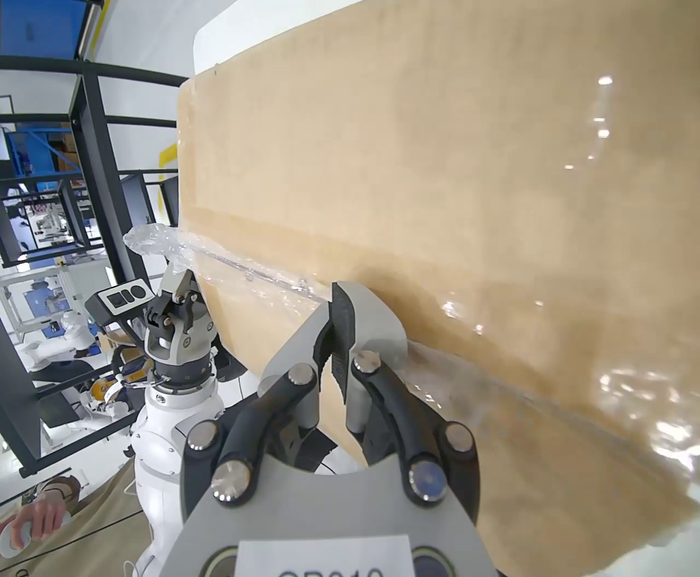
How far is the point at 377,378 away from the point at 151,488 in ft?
1.336

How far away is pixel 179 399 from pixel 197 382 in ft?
0.079

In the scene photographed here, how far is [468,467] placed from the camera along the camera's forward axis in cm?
6.7

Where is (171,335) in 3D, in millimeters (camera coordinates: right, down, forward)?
(-161, 41, 252)

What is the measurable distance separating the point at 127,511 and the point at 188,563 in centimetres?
85.3

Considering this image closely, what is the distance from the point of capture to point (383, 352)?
95mm

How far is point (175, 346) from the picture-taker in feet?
0.839

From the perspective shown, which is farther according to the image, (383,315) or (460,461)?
(383,315)

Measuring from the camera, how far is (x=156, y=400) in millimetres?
298

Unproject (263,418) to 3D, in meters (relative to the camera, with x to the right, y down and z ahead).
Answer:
(-0.020, 0.034, 0.071)

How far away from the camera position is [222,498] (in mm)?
55

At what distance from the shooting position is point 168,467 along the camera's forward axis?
0.312m

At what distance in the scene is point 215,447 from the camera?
68 millimetres

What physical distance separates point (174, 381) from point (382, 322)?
0.287 meters

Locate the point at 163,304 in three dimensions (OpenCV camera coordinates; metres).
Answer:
(-0.162, 0.011, 0.240)

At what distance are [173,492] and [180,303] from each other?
0.252 meters

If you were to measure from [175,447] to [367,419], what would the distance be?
322 mm

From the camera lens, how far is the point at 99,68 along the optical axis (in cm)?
45.7

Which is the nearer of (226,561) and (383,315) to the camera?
(226,561)

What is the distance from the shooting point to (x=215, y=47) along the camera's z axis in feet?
1.311
